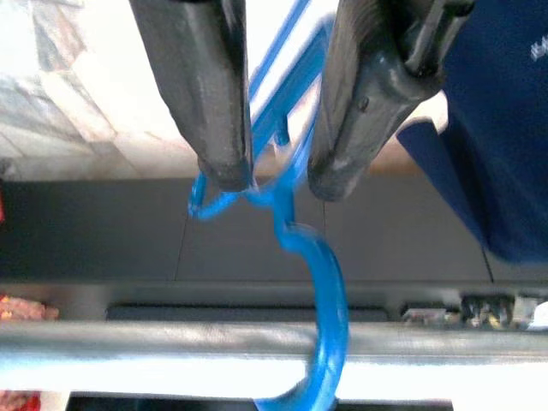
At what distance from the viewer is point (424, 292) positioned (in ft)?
2.692

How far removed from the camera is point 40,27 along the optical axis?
2.919ft

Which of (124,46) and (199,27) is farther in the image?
(124,46)

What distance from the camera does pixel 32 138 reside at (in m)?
1.252

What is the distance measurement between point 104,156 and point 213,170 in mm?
1412

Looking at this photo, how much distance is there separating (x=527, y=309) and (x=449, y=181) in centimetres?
73.3

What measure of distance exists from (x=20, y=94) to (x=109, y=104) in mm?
272

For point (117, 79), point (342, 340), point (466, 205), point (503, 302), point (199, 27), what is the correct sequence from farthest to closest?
point (117, 79) → point (503, 302) → point (466, 205) → point (342, 340) → point (199, 27)

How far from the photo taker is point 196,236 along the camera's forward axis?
908 millimetres

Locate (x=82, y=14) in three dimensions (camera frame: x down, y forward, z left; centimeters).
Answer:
(-49.4, 85.5, 48.2)

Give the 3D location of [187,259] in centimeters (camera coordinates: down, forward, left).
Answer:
(12.4, 87.4, 22.3)

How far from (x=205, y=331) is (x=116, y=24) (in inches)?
39.47

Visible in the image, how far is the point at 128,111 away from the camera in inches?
44.16

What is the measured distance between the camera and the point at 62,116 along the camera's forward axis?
1155 millimetres

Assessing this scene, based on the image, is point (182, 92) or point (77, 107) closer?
point (182, 92)

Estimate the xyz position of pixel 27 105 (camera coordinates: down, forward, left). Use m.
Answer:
(-0.346, 1.120, 0.813)

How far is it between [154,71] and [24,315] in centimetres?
121.3

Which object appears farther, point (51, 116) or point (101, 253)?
point (51, 116)

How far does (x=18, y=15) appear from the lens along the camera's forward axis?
2.851 feet

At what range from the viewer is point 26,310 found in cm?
99.4

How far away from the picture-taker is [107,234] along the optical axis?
93.7cm

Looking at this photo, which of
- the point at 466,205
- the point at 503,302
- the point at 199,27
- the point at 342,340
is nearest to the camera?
the point at 199,27

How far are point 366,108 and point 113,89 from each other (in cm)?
116.2
